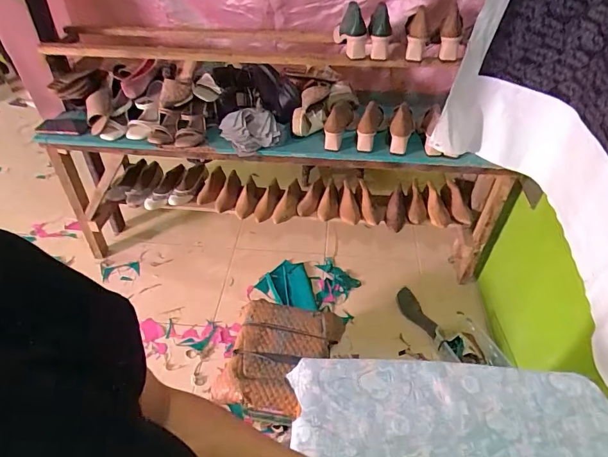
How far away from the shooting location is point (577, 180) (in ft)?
3.381

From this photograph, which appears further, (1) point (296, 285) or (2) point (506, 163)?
(1) point (296, 285)

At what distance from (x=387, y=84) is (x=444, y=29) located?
0.409 metres

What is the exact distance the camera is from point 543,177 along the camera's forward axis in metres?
1.197

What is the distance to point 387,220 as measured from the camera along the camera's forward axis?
1.615 meters

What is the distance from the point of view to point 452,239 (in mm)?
1705

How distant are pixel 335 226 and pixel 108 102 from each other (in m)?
1.002

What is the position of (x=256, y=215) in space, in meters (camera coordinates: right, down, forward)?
(-0.191, -0.053, 1.660)

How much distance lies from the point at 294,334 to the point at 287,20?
1145mm

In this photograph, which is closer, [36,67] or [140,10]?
[36,67]

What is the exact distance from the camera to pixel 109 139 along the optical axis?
1388 mm

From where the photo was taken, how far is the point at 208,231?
1.912 meters

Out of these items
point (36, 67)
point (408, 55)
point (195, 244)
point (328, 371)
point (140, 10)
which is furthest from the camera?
point (195, 244)

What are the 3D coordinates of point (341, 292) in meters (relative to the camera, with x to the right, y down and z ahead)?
(0.152, 0.258, 1.658)

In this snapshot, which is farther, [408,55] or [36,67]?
[36,67]

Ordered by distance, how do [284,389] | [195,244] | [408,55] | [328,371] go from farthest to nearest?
[195,244], [408,55], [284,389], [328,371]

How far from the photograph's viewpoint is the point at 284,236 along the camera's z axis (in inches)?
73.48

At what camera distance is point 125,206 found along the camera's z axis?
195.2cm

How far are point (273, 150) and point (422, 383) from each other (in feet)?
2.812

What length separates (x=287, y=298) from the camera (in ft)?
5.495

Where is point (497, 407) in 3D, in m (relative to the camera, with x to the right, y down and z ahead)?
(0.291, 0.269, 0.617)

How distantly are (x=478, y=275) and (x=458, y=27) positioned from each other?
3.044 ft

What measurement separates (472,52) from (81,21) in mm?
1311
